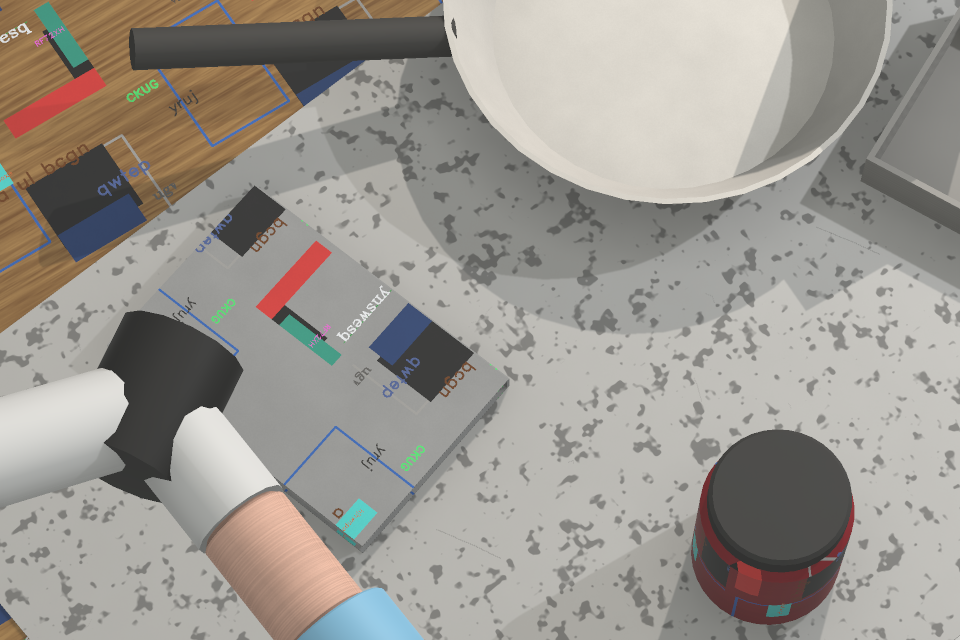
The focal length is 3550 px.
| point <582, 22> depth from viewpoint (m) | 1.93 |
| the book at <328, 366> z distance from camera (m) | 1.85 |
| point <925, 68> camera range (m) | 1.89 |
| estimated depth of the jar at <772, 527> (m) | 1.73 |
